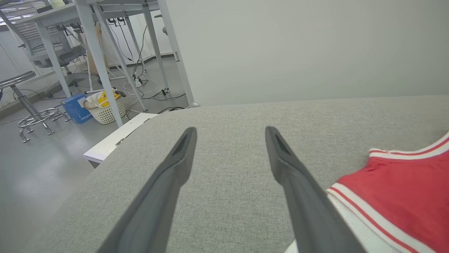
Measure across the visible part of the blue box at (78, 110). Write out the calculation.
Physical size ~ 20.9 cm
Opposite edges: (72, 96), (84, 121)
Apparent size = sqrt((84 - 72)**2 + (121 - 96)**2) = 28 px
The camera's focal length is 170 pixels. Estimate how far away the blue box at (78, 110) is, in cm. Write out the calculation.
Distance from the camera = focal length * physical size / apparent size = 170 * 20.9 / 28 = 126.9 cm
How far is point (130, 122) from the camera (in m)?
0.854
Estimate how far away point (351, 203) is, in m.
0.172
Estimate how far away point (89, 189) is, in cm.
27.1
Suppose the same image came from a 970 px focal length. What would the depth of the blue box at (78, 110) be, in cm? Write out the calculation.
Distance from the camera = focal length * physical size / apparent size = 970 * 20.9 / 28 = 724.0 cm
